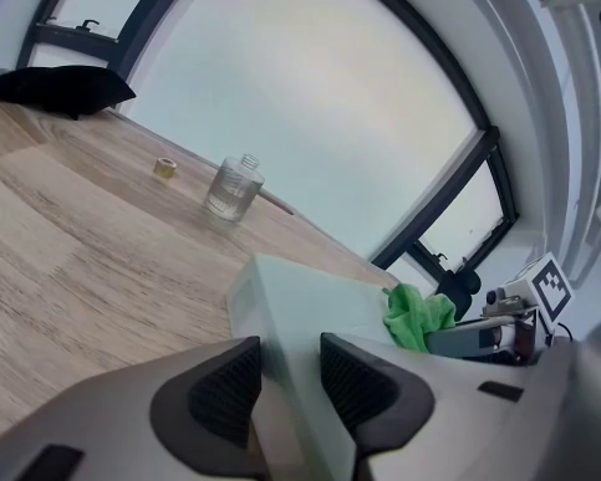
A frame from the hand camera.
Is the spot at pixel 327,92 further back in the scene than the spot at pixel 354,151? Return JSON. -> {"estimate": false}
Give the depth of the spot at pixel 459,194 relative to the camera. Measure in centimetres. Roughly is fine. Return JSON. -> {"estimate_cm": 92}
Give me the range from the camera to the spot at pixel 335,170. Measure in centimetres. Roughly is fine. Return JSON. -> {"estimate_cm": 83}
